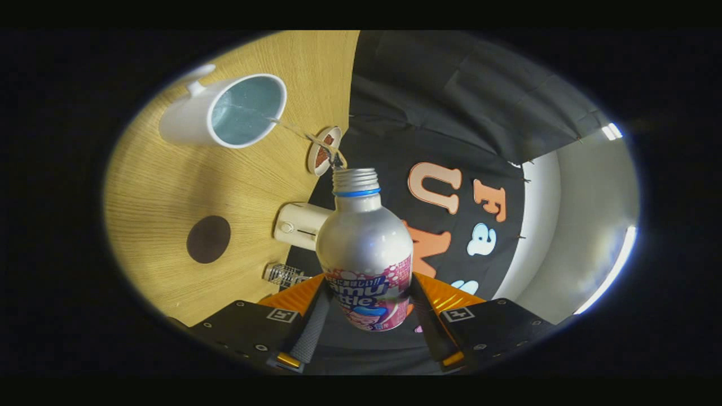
The camera's distance to the spot at <484, 187> comes out to 83.3 centimetres.
The camera is separated from the silver bottle seen at <364, 237> by 10.2 centimetres.
Compared with the spot at <436, 289>, the spot at <408, 182> is farther from the lens by 70.2 centimetres.
